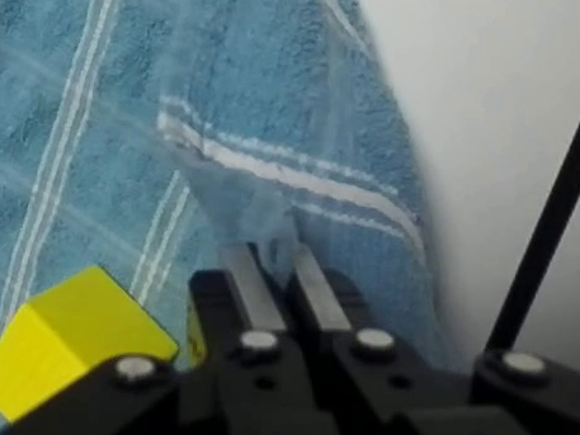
pixel [24, 31] depth value = 33.4 centimeters
pixel [328, 350] z distance from camera = 13.3 centimeters
pixel [567, 241] z distance from camera = 27.4 centimeters
pixel [528, 325] distance to camera = 28.5 centimeters
